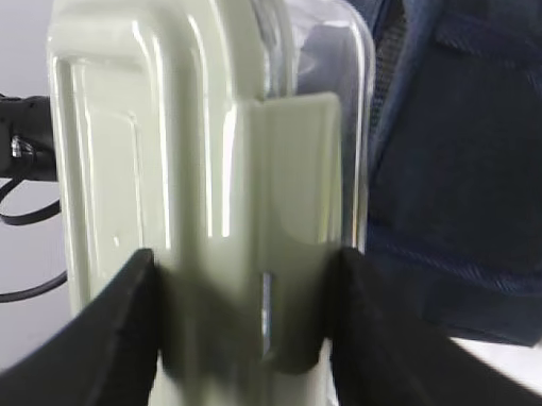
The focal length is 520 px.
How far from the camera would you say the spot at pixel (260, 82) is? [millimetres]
The spot at pixel (260, 82) sits about 91 millimetres away.
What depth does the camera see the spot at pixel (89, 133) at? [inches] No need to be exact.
Somewhere near 5 inches.
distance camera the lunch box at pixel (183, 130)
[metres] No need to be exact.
Looks like 0.10 metres.
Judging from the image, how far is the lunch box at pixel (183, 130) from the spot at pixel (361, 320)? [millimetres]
~47 millimetres
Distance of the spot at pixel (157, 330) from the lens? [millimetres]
Maybe 106 millimetres.
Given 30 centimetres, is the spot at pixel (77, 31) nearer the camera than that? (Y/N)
Y.
